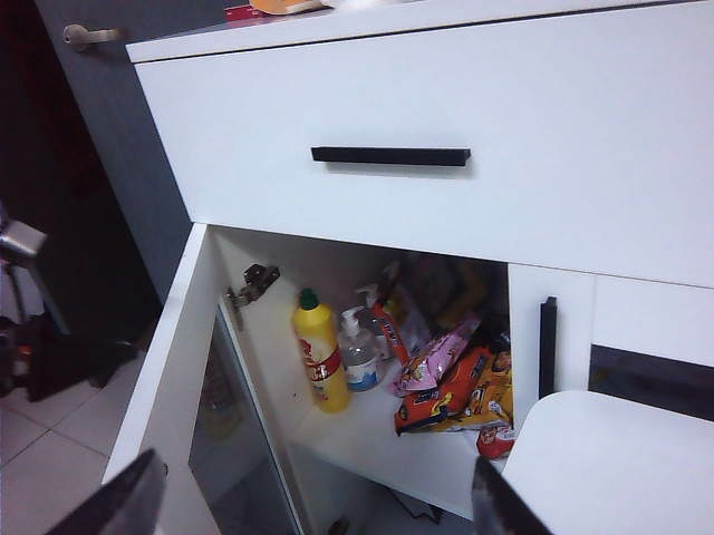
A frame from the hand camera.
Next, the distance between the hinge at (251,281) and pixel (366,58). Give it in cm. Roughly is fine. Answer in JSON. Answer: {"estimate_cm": 39}
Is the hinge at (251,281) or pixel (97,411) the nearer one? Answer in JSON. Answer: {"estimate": "hinge at (251,281)"}
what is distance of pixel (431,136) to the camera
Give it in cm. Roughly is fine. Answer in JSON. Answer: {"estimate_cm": 41}
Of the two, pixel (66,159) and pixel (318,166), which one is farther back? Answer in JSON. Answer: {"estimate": "pixel (66,159)"}
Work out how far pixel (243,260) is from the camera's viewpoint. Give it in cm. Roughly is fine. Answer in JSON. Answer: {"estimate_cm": 69}
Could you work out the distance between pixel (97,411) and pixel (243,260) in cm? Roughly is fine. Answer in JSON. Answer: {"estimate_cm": 140}
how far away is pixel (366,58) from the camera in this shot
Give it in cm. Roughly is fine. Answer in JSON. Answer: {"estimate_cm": 40}
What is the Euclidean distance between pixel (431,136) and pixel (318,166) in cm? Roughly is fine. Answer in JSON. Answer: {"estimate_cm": 12}
